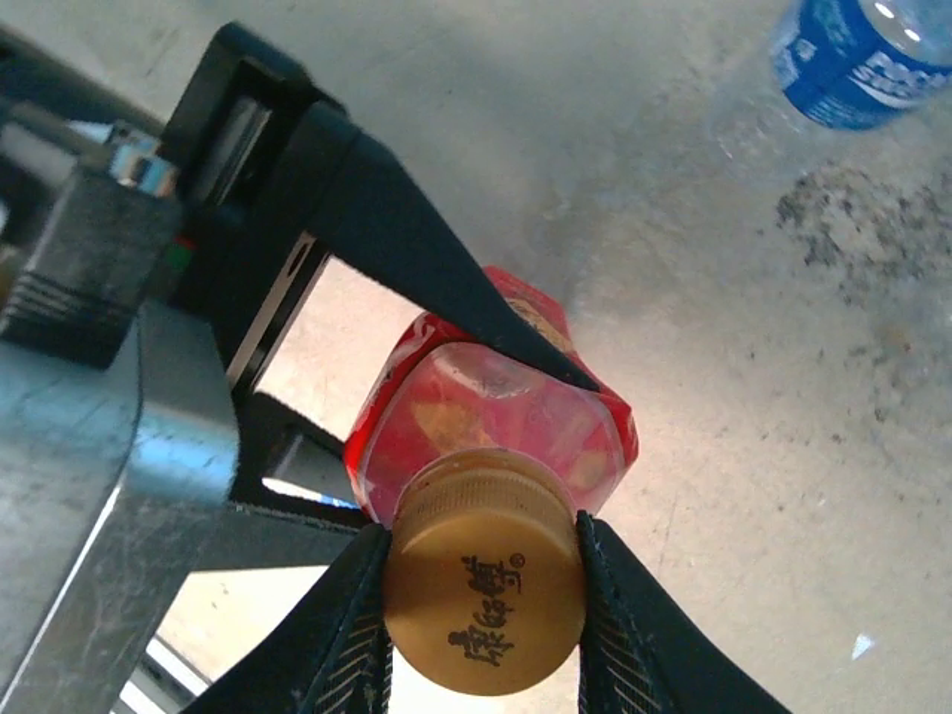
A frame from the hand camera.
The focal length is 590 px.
Would the right arm have the shorter reach to the blue label at (841, 73), if arms stood at the photo's left and right edges? Answer: yes
If the small orange-brown round plastic cap at (484, 576) and the blue label at (841, 73) were both pushed rightward across the camera's view, which of the small orange-brown round plastic cap at (484, 576) or the blue label at (841, 73) would be in the lead? Answer: the blue label
Of the blue label at (841, 73) and the small orange-brown round plastic cap at (484, 576), is the small orange-brown round plastic cap at (484, 576) the one that isn't nearer the camera? Answer: no
